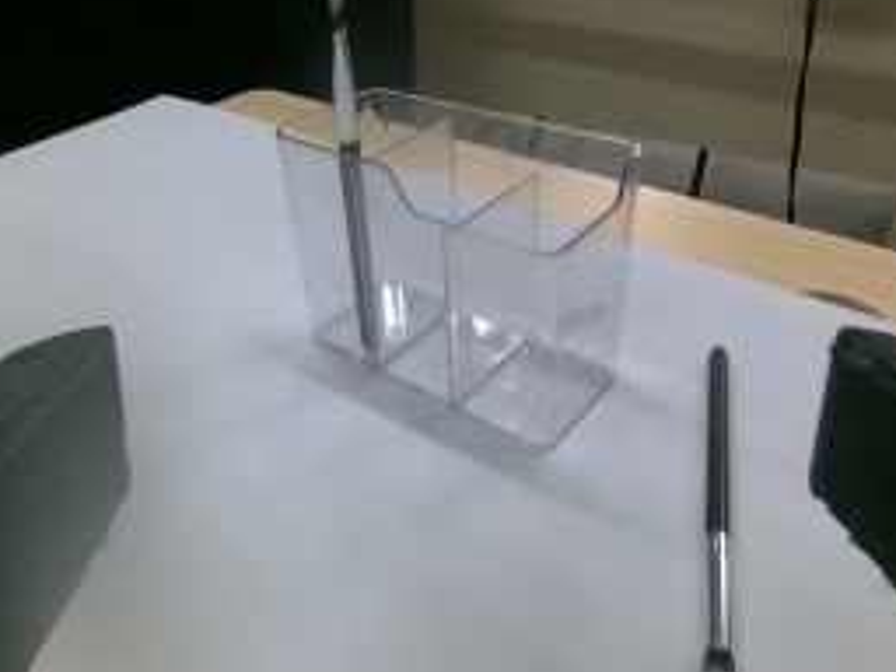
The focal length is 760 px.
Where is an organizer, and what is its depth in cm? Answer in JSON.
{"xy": [456, 264], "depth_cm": 25.9}
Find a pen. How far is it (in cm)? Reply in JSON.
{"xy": [719, 670], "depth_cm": 20.4}
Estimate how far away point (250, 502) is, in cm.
27.3
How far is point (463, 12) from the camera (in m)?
1.635
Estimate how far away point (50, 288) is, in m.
0.406
